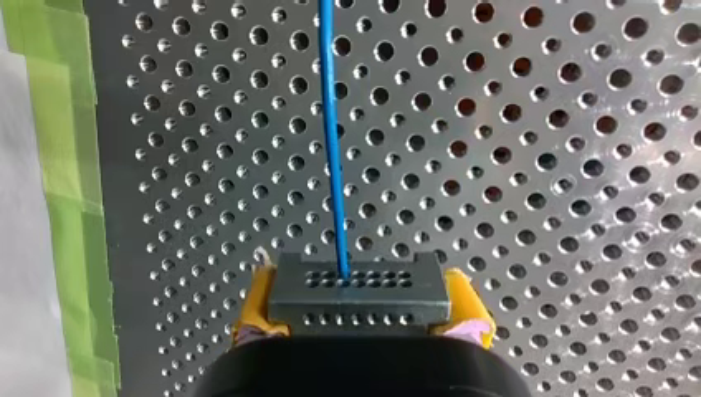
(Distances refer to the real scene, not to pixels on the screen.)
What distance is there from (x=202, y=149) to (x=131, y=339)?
0.525 feet

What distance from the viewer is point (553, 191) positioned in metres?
0.236

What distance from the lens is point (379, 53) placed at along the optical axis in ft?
0.753

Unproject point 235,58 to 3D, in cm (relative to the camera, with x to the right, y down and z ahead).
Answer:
(-5.7, -7.5, 24.3)

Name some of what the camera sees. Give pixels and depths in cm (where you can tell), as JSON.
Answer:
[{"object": "perforated table", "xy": [538, 164], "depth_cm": 23.4}, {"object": "green tape", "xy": [71, 164], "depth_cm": 29.2}, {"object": "blue cable", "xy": [333, 149]}]

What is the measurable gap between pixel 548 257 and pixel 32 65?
0.292 metres

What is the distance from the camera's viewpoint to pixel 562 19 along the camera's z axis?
20.5 cm

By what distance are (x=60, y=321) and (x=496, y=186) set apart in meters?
0.312

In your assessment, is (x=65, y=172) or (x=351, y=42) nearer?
(x=351, y=42)

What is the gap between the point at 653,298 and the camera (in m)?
0.248

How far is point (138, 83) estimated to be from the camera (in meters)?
0.262

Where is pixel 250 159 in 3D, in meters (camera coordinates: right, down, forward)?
(-0.054, -0.028, 0.264)

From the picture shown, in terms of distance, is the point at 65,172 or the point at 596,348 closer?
the point at 596,348

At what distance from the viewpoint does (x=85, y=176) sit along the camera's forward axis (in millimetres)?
294

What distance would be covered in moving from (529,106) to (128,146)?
0.694 feet

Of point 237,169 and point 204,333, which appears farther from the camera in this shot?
point 204,333

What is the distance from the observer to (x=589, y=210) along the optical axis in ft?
0.777

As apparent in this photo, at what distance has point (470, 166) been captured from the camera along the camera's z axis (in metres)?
0.240
